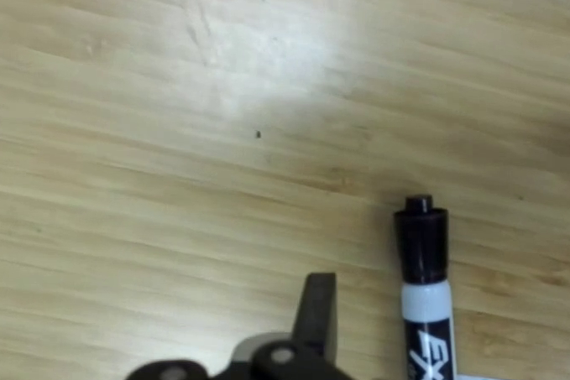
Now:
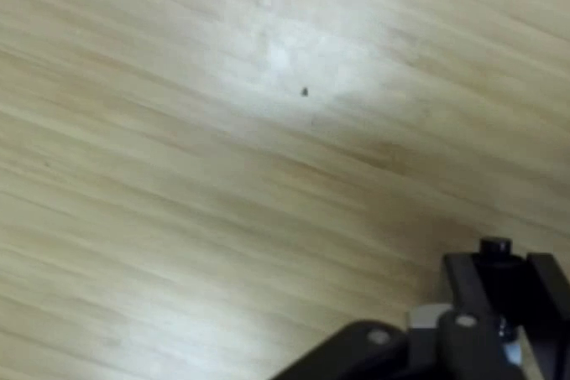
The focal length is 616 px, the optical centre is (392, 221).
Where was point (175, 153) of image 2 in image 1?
[151, 204]
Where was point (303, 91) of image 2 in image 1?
[256, 133]
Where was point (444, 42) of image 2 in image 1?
[373, 74]
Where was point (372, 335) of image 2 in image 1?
on the gripper
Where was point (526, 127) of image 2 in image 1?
[456, 138]
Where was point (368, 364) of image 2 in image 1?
on the gripper
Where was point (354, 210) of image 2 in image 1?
[316, 231]
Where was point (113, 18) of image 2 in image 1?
[79, 94]
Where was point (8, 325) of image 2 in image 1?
[25, 377]
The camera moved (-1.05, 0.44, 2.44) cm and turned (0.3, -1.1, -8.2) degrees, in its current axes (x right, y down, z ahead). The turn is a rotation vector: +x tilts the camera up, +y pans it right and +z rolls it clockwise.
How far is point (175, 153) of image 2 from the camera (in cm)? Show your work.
In image 1: (151, 204)
Lens distortion: small
With the camera's turn undone = (151, 204) rotated by (-0.3, 1.1, 8.2) degrees = (169, 174)
Parallax in y = 174 − 153 = 21 px
Pixels from centre = 174 − 221 = -47 px
Depth = (focal length × move down − pixels from centre × move ahead) ÷ parallax = (616 × 0.44 − (-47) × 2.44) ÷ 21 = (271.04 − (-114.68)) ÷ 21 = 385.72 ÷ 21 = 18.4 cm
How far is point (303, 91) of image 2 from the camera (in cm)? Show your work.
In image 1: (256, 133)
Lens distortion: small
With the camera's turn undone = (256, 133) rotated by (-0.3, 1.1, 8.2) degrees = (282, 119)
Parallax in y = 119 − 91 = 28 px
Pixels from centre = 119 − 221 = -102 px
Depth = (focal length × move down − pixels from centre × move ahead) ÷ parallax = (616 × 0.44 − (-102) × 2.44) ÷ 28 = (271.04 − (-248.88)) ÷ 28 = 519.92 ÷ 28 = 18.6 cm
